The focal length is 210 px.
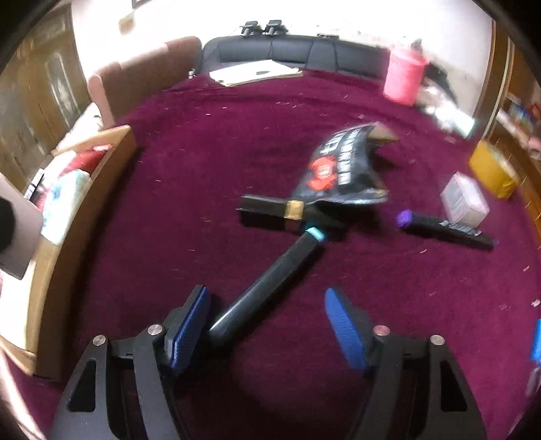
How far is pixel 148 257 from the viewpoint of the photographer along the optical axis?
0.143 m

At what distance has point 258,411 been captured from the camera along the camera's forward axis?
86 millimetres

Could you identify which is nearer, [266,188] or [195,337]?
[195,337]

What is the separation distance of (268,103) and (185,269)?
287mm

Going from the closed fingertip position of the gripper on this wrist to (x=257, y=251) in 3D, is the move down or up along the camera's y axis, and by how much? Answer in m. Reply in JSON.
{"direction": "up", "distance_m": 0.024}

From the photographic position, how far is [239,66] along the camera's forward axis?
1.445 ft

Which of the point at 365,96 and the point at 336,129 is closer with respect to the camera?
the point at 336,129

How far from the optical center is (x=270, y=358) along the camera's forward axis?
4.13 inches

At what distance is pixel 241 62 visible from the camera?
1.054m

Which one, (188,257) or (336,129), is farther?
(336,129)

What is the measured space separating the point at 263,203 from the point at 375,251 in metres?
0.091

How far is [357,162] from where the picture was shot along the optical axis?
5.09 inches

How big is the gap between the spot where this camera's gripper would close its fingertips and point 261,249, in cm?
3.0

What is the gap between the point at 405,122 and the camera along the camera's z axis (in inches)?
10.64

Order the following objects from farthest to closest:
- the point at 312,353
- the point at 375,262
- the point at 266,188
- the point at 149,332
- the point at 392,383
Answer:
1. the point at 266,188
2. the point at 375,262
3. the point at 312,353
4. the point at 149,332
5. the point at 392,383

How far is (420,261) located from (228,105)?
0.341 metres

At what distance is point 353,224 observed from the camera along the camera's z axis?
0.155 meters

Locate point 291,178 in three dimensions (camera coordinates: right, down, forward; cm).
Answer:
(2.3, -5.0, 18.4)

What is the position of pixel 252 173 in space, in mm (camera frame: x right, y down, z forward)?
(-14, -57, 190)

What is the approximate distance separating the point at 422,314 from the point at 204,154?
10.09 inches

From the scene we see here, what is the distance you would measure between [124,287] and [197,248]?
6.9cm

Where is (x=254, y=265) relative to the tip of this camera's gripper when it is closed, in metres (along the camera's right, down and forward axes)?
(-0.009, -0.015, 0.010)

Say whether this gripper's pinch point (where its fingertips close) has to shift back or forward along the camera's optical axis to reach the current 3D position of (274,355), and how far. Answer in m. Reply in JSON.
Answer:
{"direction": "back", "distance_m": 0.024}

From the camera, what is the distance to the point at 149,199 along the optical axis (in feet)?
0.585

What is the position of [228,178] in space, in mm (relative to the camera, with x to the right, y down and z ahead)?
(-36, -52, 188)

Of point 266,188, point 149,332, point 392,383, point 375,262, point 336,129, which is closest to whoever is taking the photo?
point 392,383

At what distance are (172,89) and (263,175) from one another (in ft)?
1.420
